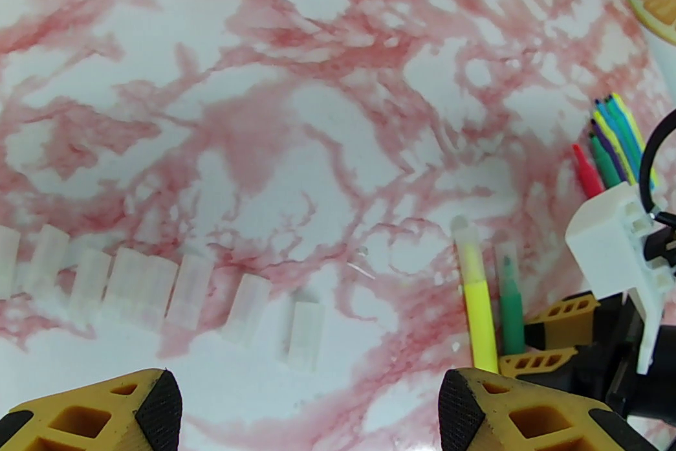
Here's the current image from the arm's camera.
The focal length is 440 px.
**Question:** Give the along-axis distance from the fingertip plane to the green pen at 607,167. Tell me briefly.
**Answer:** 23.1 cm or so.

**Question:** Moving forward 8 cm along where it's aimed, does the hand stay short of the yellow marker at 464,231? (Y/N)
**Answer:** Y

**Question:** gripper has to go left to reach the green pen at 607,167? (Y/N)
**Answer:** N

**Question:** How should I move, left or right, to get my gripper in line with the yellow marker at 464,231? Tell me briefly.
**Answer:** For the yellow marker at 464,231, it's right.

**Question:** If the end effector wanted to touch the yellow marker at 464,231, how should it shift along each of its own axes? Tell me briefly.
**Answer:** Go 11.1 cm right, 6.9 cm down and 15.5 cm forward.

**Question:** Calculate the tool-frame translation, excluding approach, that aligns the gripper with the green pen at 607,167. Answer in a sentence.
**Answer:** It's 29.7 cm right and 6.2 cm down in the gripper's frame.

